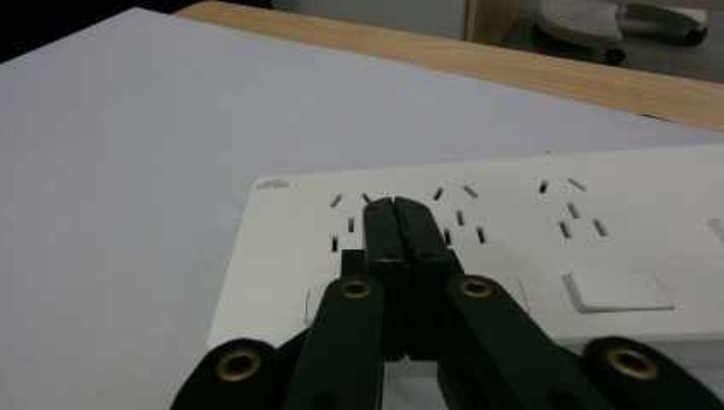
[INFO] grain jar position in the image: No grain jar in view.
[INFO] the power strip at <596, 222> range from camera (millimeters): 141
